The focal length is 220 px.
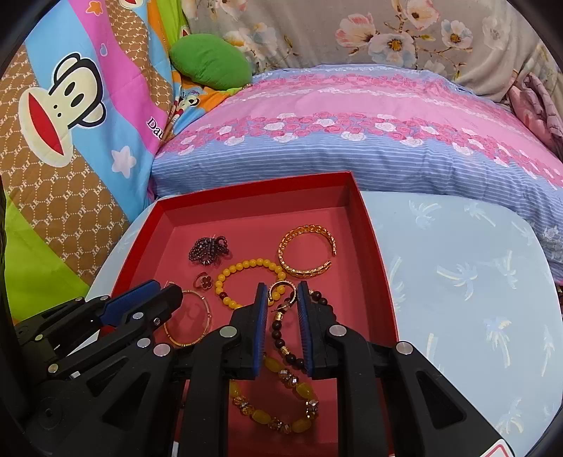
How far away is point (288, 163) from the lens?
0.996ft

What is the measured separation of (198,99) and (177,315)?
0.615 meters

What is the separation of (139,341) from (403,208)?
0.268 metres

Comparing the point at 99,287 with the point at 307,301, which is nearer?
the point at 307,301

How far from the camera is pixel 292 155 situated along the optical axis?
0.296m

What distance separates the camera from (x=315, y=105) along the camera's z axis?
16.11 inches

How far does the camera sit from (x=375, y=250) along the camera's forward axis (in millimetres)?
146

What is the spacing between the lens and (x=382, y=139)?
0.908 feet

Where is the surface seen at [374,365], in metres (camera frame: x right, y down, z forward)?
(0.032, 0.045, 0.062)

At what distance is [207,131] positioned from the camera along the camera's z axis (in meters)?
0.412

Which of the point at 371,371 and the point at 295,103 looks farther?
the point at 295,103

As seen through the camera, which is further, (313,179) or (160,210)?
(160,210)

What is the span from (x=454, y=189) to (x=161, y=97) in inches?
25.45

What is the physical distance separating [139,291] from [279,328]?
0.112m

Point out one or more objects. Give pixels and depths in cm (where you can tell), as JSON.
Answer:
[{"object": "gold cuff", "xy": [306, 251], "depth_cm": 21.5}, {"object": "yellow bead bracelet", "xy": [246, 269]}, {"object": "light blue table", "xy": [474, 281]}, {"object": "matching gold hoop earring", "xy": [279, 288]}, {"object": "red tray", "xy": [378, 266], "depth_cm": 14.1}, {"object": "dark bead bracelet", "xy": [281, 337]}]

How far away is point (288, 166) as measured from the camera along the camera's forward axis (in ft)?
1.006

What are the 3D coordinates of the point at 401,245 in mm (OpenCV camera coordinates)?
(119, 9, 196)

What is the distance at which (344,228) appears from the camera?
0.223m
